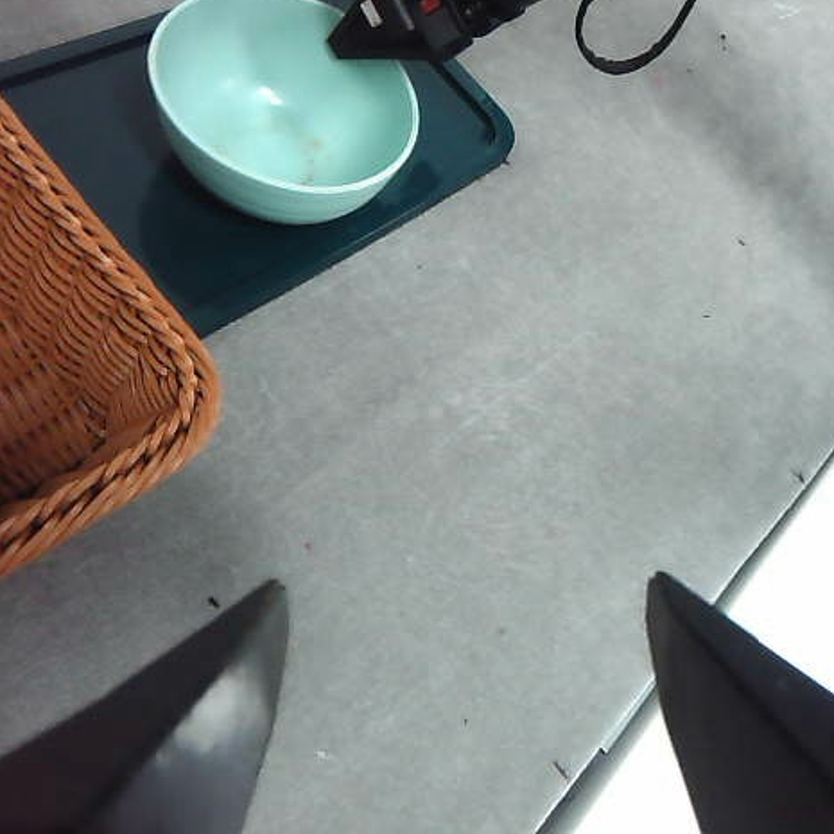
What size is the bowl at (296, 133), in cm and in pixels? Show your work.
Actual size ≈ 12.1 cm
Edges: (172, 11), (377, 191)
Apparent size = √((377 − 172)² + (191 − 11)²) = 273 px
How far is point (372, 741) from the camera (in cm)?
32.0
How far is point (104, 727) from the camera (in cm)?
8.2
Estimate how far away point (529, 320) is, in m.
0.440
